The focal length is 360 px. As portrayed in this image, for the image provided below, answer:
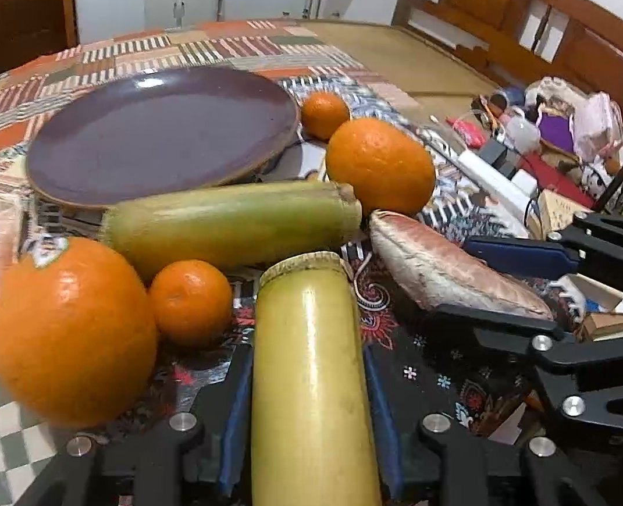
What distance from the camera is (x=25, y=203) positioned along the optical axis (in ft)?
0.594

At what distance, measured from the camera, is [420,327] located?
0.159 meters

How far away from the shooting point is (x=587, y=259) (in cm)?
13.3

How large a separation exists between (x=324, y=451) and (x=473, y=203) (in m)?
0.209

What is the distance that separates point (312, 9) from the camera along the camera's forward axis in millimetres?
1806

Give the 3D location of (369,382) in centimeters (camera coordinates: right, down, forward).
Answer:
(1.6, 3.7, 9.6)

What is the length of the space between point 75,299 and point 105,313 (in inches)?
0.40

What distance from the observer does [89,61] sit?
78.5 cm

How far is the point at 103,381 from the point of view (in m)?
0.087

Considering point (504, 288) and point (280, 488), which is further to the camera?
point (504, 288)

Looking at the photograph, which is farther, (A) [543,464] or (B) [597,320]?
(B) [597,320]

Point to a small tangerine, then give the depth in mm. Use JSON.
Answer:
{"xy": [191, 301], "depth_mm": 122}

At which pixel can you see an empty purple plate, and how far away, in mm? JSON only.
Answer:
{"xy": [163, 137], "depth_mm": 222}

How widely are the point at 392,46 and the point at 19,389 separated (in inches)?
55.38

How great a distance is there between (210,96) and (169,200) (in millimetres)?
161

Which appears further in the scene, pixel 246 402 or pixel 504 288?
pixel 504 288

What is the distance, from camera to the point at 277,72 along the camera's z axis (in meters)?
0.790

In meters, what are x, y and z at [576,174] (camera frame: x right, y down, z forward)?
(0.629, -0.193, 0.664)

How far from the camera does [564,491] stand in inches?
1.89
